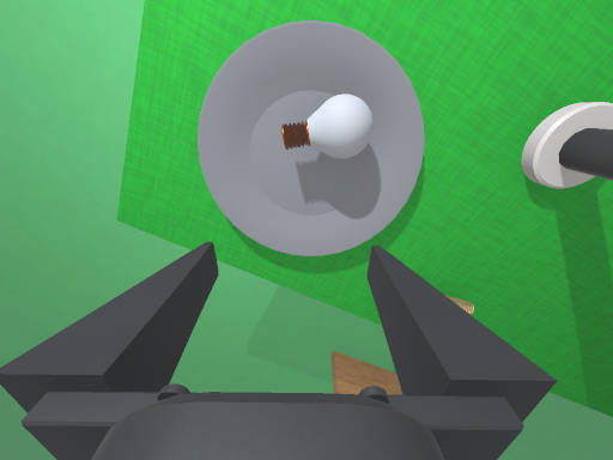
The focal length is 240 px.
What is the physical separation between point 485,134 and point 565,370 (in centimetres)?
51.1

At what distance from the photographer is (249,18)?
0.765ft

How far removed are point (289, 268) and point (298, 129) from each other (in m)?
0.208

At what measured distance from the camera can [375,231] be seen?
311 millimetres

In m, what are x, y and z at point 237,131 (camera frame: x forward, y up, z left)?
(0.272, 0.112, 0.078)

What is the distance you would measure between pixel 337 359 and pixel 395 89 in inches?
55.31

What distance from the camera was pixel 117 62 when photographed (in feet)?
2.548

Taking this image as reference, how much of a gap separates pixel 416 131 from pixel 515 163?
0.139 meters

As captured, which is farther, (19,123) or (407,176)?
(19,123)

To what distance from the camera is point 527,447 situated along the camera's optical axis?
1828mm

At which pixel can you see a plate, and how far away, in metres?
(307, 180), 0.301 metres

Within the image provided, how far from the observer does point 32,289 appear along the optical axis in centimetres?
124.7

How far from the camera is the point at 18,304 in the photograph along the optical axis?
130.4 cm

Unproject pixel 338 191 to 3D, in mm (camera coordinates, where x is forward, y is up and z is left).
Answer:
(306, 50, -40)

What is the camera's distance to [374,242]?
34.3 cm

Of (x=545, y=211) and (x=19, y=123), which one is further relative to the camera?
(x=19, y=123)

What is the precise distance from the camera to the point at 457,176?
29.6 cm

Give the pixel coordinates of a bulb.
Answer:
[333,127]

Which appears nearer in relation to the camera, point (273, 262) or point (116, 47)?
point (273, 262)
